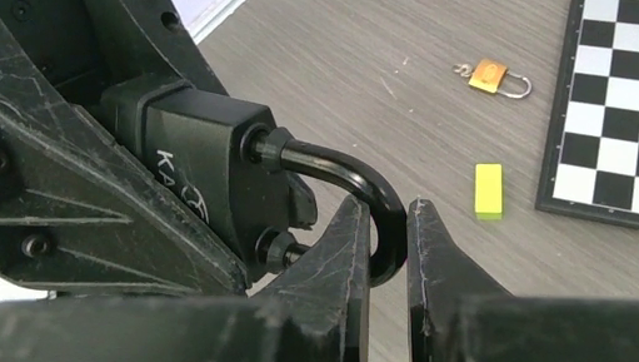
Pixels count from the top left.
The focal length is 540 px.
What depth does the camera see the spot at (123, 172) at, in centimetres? Maybe 15.1 cm.
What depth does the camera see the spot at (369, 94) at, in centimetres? Maybe 60.9 cm.
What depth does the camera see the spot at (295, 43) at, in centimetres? Maybe 66.5 cm.
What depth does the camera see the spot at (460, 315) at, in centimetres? Maybe 3.4 cm.
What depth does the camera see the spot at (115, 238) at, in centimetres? Maybe 16.4 cm.
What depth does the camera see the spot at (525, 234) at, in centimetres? Maybe 50.1 cm.
